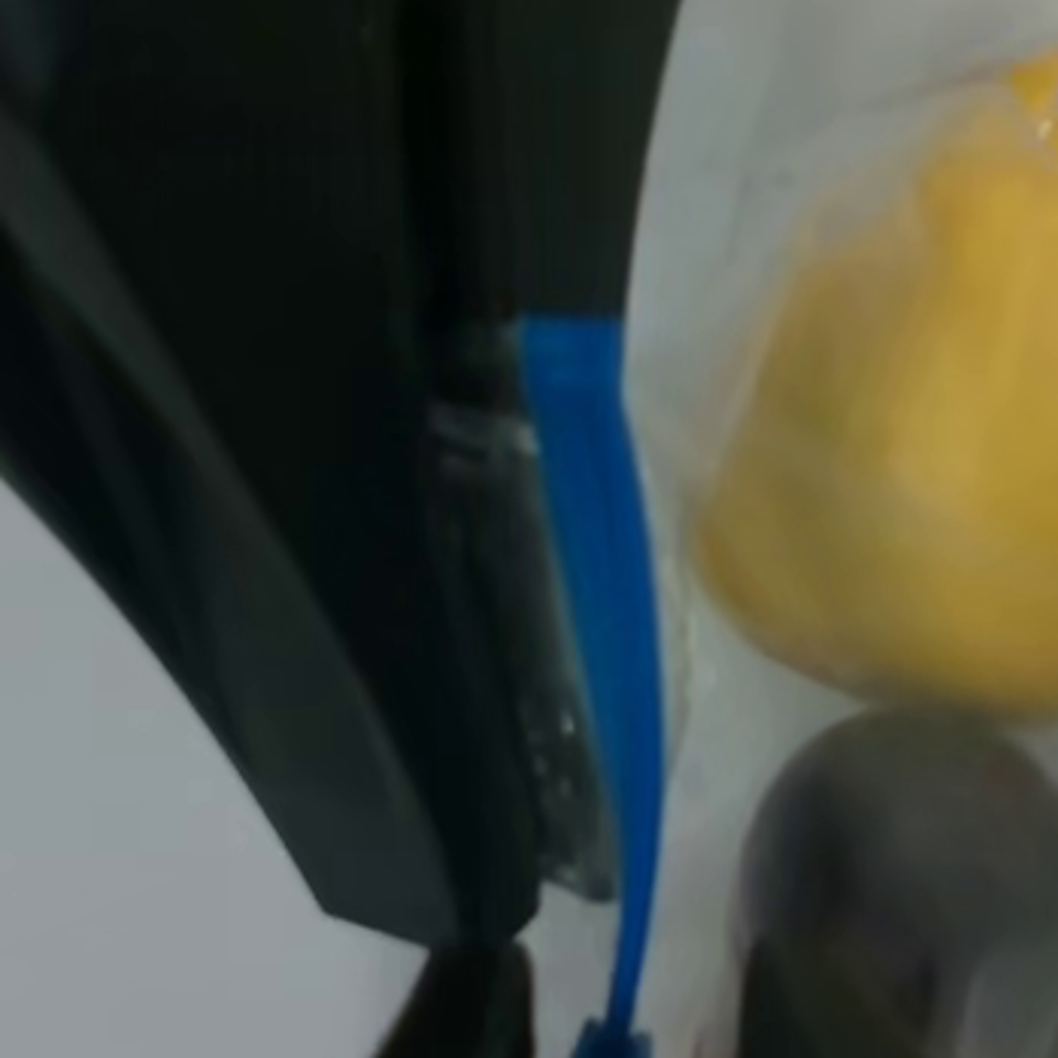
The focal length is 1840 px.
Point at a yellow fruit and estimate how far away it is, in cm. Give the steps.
Position in the image: (950, 504)
Edge pixels: (922, 688), (1012, 70)
Size in pixels = √((1012 - 922)² + (688 - 70)²) = 625 px
Physical size ≈ 7.8 cm
Distance = focal length · physical size / size in pixels = 1840 · 7.8 / 625 = 23.0 cm
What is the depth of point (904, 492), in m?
0.215
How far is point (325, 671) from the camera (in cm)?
12.2
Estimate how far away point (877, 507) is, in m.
0.217
